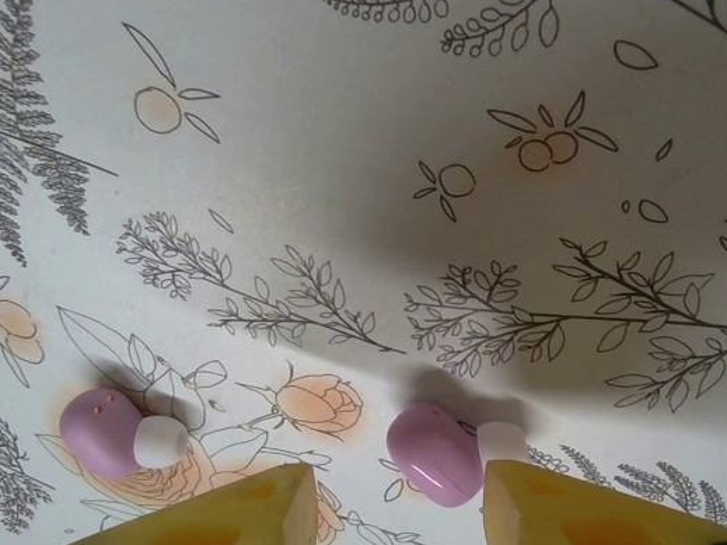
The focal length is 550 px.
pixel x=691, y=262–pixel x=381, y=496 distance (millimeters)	83
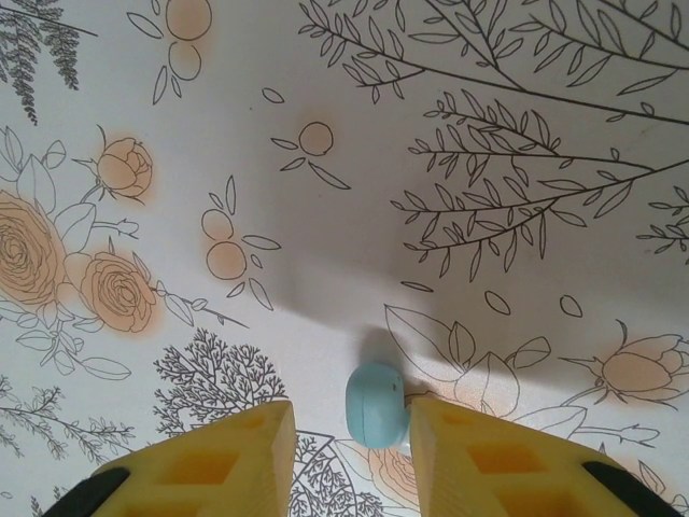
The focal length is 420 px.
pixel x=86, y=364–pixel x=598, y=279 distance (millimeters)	159
